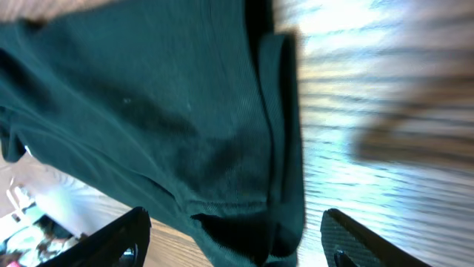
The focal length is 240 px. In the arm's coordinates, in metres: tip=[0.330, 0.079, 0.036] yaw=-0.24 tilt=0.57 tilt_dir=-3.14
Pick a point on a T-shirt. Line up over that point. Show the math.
T-shirt: pixel (149, 97)
Spot straight below the gripper: (266, 179)
Error right in the image ≈ -0.082 m
Error up in the image ≈ 0.020 m
Image right, in the arm's axes = (cos(yaw), sin(yaw)) = (cos(-0.24), sin(-0.24)) = (0.971, -0.238)
Image up, in the arm's axes = (-sin(yaw), cos(yaw)) = (0.238, 0.971)
Move = error right * image right + error up * image up = -0.082 * (0.971, -0.238) + 0.020 * (0.238, 0.971) = (-0.075, 0.039) m
Target = tip + move = (0.330, 0.079) + (-0.075, 0.039) = (0.255, 0.118) m
Distance to move = sqrt((-0.075)^2 + 0.039^2) = 0.085 m
Lined up to begin with (within 0.02 m)? 0.085 >= 0.02, so no
